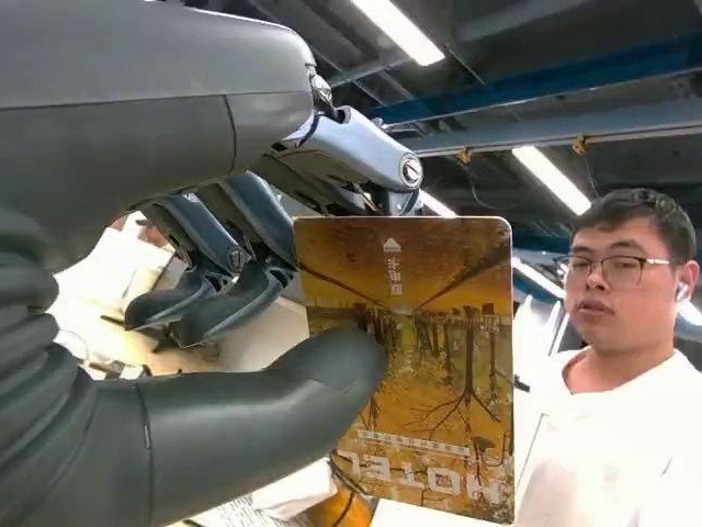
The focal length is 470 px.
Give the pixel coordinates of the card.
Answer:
(409, 363)

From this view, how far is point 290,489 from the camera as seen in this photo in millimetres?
561

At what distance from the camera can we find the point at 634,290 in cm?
58.9

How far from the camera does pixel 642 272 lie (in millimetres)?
582

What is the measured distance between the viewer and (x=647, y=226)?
0.576m
